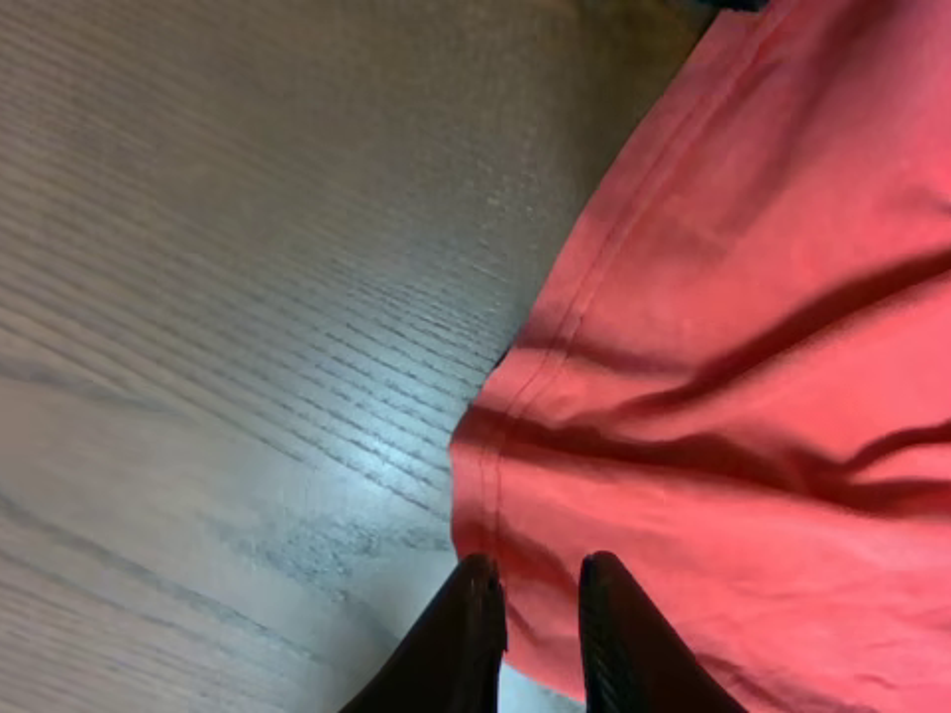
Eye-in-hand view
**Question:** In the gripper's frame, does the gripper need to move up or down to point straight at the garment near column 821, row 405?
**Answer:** down

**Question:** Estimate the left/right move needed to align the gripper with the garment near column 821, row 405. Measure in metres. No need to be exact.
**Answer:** right 0.10 m

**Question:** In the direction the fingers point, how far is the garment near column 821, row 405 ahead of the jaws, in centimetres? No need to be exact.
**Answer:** 13 cm

